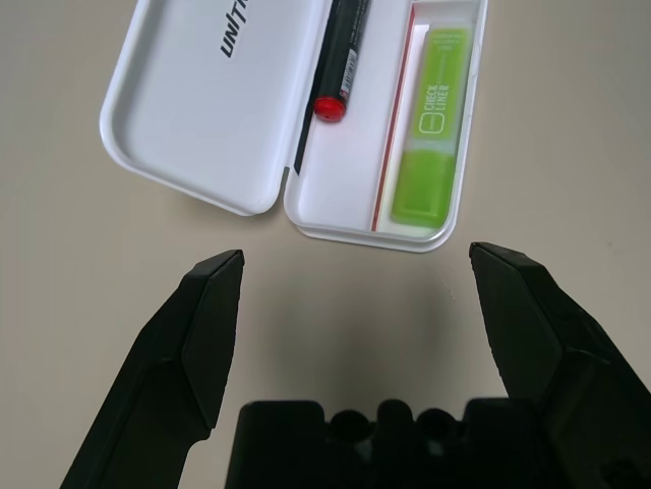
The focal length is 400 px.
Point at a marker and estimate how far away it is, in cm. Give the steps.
Position in the image: (333, 94)
Opposite edges: (327, 56), (357, 62)
Size in the image = √((357 - 327)² + (62 - 56)²) = 31 px
Real size ≈ 1.7 cm
Distance = focal length · real size / size in the image = 400 · 1.7 / 31 = 21.9 cm
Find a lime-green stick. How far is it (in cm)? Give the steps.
Position in the image: (425, 177)
Opposite edges: (411, 121), (459, 130)
Size in the image = √((459 - 411)² + (130 - 121)²) = 49 px
Real size ≈ 2.5 cm
Distance = focal length · real size / size in the image = 400 · 2.5 / 49 = 20.4 cm
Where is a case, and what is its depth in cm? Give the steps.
Position in the image: (204, 116)
Opposite edges: (112, 78), (469, 128)
Size in the image = √((469 - 112)² + (128 - 78)²) = 360 px
Real size ≈ 16.5 cm
Distance = focal length · real size / size in the image = 400 · 16.5 / 360 = 18.3 cm
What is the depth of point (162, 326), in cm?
8.6
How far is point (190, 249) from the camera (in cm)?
22.2
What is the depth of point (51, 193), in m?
0.25
